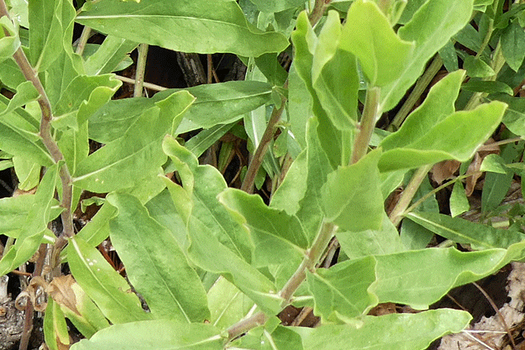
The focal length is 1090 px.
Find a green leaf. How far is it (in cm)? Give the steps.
Position in the image: (182, 22)
Opposite edges: (82, 9), (285, 37)
Size in the image = sqrt((285 - 82)^2 + (37 - 9)^2) = 205 px
Physical size ≈ 8.0 cm
Distance = focal length * physical size / size in the image = 1090 * 8.0 / 205 = 42.5 cm
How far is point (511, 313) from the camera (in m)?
0.733
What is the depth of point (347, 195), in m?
0.320
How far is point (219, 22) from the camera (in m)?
0.430
